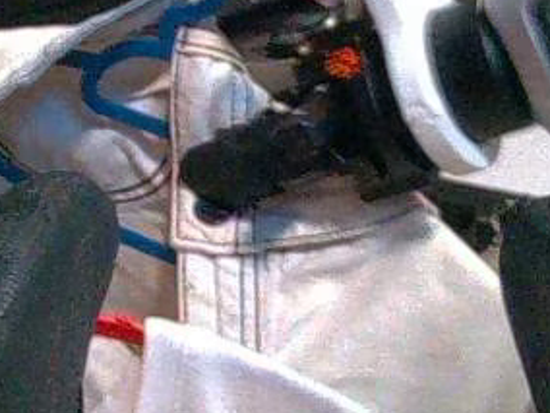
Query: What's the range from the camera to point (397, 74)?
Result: 23.3 centimeters
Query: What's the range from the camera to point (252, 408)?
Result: 21.0 centimeters
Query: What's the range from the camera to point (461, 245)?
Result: 28.0 centimeters
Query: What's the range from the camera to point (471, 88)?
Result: 22.8 centimeters
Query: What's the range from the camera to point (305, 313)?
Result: 27.1 centimeters
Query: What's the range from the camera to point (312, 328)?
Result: 26.8 centimeters
